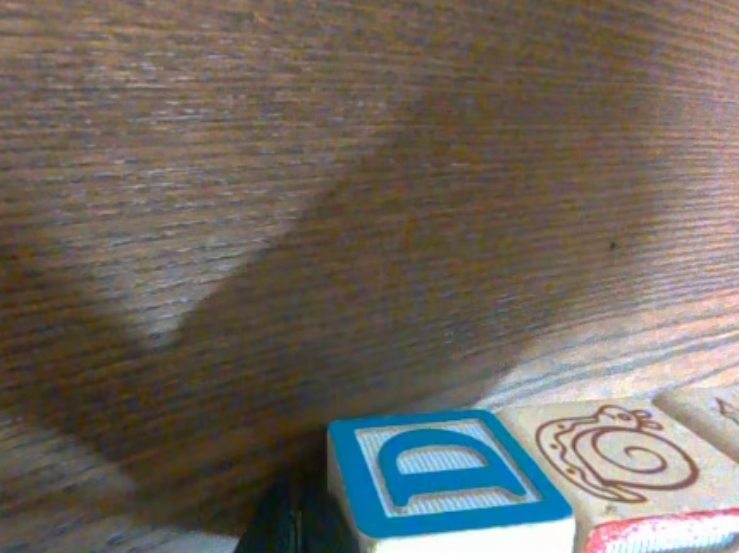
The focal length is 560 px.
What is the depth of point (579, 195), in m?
0.123
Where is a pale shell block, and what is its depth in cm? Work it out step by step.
Position in the image: (460, 515)
Opposite edges: (347, 515), (571, 515)
Apparent size = 571 - 347 = 224 px
Real size ~ 3.0 cm
Distance = focal length * real size / apparent size = 560 * 3.0 / 224 = 7.5 cm
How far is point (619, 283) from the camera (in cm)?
14.1
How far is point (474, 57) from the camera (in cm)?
9.7
